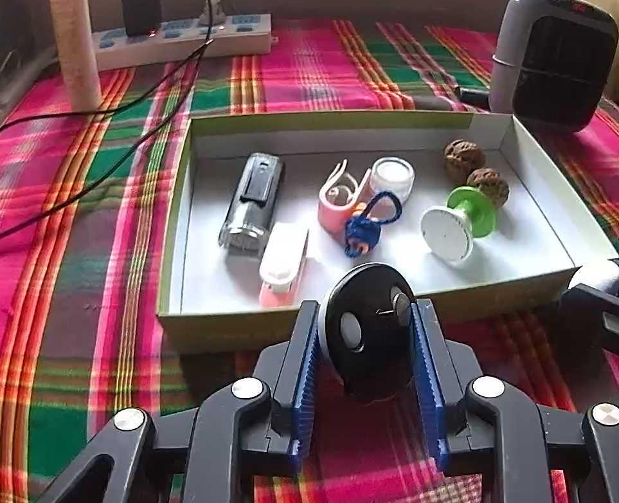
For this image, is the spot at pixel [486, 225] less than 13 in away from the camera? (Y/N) Y.
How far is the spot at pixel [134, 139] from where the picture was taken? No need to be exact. 11 in.
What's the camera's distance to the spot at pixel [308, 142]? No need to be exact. 10 in.
